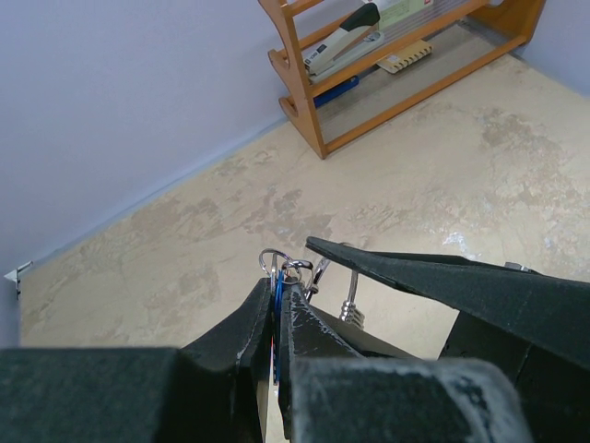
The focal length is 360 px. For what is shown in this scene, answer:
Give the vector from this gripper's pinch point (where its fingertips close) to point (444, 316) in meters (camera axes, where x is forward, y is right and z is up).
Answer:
(0.355, 0.213, -0.104)

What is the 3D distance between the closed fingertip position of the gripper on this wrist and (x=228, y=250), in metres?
0.520

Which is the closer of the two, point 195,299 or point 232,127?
point 195,299

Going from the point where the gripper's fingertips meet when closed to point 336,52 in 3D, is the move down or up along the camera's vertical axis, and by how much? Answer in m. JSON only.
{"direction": "up", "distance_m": 0.299}

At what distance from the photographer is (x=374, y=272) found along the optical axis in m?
0.131

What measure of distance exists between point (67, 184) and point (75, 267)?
17.1 centimetres

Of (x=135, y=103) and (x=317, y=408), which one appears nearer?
(x=317, y=408)

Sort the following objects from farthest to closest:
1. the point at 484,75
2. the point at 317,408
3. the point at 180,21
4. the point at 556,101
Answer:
1. the point at 484,75
2. the point at 556,101
3. the point at 180,21
4. the point at 317,408

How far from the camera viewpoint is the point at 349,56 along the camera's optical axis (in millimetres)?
586

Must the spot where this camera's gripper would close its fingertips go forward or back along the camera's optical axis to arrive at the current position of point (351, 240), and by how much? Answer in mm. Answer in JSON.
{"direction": "forward", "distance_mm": 451}

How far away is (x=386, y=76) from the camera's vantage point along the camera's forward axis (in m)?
0.774

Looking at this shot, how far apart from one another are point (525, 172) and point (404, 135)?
0.214 m

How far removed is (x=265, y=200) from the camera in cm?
68.9

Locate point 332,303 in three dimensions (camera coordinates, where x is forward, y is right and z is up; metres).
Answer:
(0.554, 0.050, -0.121)

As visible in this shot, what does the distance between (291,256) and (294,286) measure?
0.486 meters

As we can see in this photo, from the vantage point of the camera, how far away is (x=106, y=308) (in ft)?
2.164

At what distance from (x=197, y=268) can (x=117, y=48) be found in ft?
1.273

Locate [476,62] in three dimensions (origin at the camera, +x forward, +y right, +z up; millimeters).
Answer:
(713, 354, 325)

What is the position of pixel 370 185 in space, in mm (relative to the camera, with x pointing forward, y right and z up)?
(644, 126, 71)

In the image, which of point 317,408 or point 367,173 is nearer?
point 317,408

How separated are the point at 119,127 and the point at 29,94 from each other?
140 millimetres

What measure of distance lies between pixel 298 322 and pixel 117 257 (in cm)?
72.2

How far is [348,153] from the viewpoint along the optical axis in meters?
0.693

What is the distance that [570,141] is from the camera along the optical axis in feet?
1.915

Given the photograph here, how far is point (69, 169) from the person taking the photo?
682mm

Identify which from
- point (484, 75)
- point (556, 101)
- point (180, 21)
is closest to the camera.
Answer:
point (180, 21)

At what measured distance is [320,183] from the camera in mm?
675
